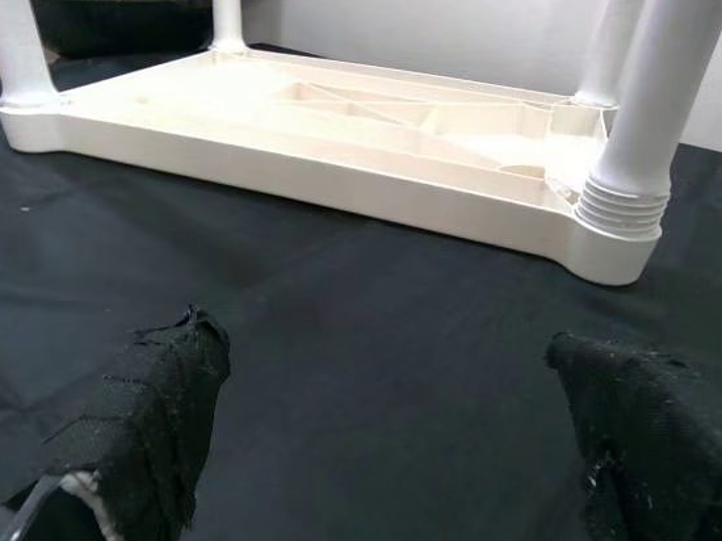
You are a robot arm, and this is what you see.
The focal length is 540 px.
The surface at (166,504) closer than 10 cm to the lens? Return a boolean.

true

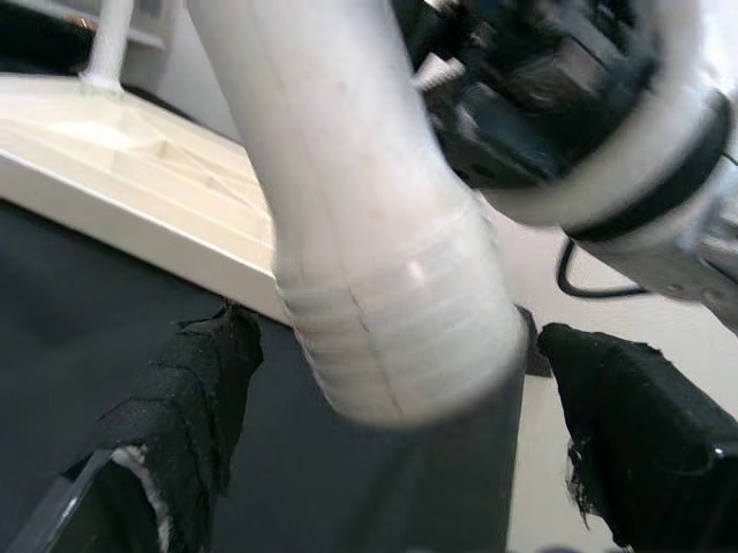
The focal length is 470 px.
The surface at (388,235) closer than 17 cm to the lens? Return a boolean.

true

